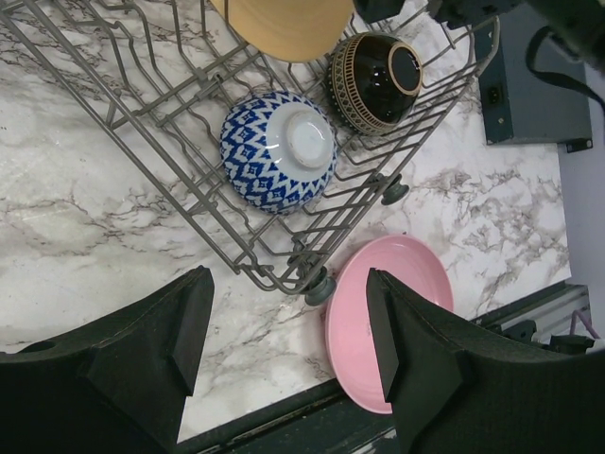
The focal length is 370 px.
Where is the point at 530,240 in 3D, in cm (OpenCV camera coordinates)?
(39.3, 1.6, 64.1)

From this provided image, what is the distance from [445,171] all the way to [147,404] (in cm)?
50.7

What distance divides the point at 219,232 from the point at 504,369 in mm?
309

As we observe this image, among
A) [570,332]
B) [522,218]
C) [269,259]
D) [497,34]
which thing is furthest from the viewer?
[570,332]

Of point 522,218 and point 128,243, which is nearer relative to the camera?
point 128,243

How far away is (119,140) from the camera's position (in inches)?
10.45

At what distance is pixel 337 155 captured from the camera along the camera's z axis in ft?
1.350

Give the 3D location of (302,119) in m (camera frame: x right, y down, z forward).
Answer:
(-0.002, -0.095, 0.313)

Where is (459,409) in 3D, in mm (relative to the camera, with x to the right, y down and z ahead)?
(27, 31, 64)

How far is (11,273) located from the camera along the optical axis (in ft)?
0.840

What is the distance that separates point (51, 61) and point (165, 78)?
0.082 metres

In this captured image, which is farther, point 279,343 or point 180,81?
point 279,343

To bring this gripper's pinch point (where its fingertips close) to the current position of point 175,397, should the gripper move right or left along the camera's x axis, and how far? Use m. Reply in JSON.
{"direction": "left", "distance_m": 0.032}

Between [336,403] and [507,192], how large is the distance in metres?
0.439

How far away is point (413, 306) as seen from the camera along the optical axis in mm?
100

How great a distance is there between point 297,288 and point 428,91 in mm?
337

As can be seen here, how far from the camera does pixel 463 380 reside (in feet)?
0.201

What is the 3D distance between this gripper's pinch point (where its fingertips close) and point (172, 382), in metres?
0.059

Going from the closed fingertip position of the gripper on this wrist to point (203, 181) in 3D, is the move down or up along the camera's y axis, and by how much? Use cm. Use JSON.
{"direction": "up", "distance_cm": 6.3}

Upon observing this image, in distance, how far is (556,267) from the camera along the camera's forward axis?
0.689 meters

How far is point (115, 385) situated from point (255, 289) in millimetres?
281

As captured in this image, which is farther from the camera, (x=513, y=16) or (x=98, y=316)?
(x=513, y=16)

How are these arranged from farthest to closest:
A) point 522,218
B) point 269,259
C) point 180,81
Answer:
point 522,218 > point 269,259 > point 180,81

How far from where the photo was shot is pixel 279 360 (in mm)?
366

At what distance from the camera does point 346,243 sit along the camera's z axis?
41.7 cm

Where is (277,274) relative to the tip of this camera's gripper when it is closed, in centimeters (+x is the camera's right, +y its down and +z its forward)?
(-2.1, 2.4, 22.1)

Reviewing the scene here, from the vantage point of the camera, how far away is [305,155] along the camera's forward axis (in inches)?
12.27
